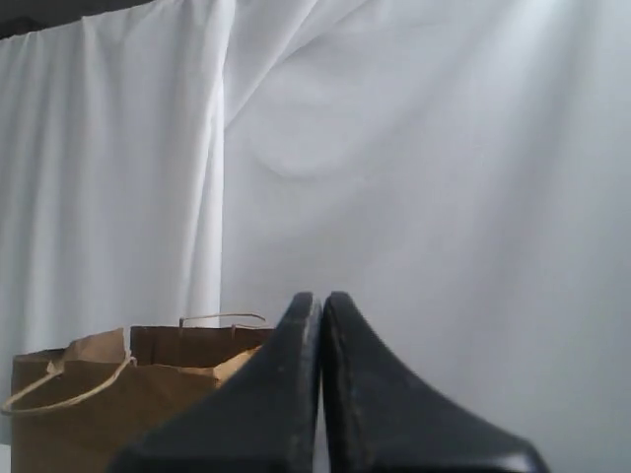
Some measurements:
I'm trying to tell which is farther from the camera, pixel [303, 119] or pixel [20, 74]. Pixel [20, 74] is further.
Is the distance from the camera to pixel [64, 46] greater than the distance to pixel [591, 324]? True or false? True
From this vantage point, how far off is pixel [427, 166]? Pixel [427, 166] sits about 75.1 cm away.
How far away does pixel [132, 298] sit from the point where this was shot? It's roughly 90.7 cm from the lens.
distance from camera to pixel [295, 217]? 82.6 cm.
